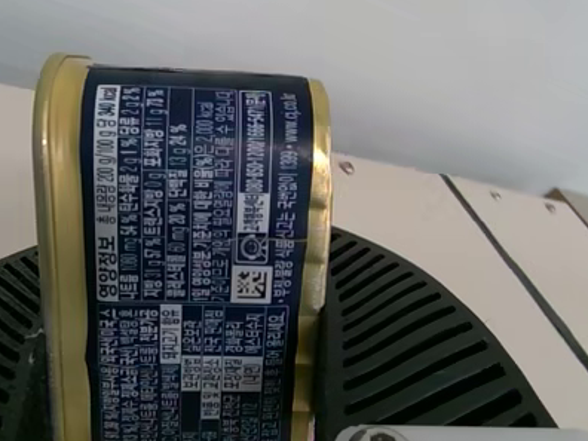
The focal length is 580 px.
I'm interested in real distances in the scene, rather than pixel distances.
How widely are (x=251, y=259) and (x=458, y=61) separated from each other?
1.495 feet

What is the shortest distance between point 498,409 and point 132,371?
5.8cm

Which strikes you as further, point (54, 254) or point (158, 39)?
point (158, 39)

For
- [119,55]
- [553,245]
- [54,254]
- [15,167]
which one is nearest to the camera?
[54,254]

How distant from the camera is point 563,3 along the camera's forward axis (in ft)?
1.604

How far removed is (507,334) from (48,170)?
0.445m

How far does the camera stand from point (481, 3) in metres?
0.461

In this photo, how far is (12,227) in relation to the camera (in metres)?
0.253

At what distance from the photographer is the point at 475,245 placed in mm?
545

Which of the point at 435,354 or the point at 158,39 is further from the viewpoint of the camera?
the point at 158,39

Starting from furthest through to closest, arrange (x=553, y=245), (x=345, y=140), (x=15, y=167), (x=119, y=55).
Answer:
(x=553, y=245), (x=345, y=140), (x=119, y=55), (x=15, y=167)

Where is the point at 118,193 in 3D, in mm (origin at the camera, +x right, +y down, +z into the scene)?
(-28, -4, 90)

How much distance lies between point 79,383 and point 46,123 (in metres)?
0.044

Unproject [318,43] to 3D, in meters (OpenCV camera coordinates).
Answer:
(0.017, -0.134, 0.446)

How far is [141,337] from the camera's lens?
96 mm

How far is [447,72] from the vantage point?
51.4 cm

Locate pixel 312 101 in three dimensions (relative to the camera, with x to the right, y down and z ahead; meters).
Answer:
(0.003, -0.020, 0.098)

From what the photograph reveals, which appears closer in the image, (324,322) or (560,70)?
(324,322)

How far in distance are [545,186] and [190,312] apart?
706mm

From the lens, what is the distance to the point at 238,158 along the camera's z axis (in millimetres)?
93

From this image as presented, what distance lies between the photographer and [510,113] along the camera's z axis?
0.589 m

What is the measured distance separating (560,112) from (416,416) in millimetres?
602

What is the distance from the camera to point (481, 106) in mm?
567
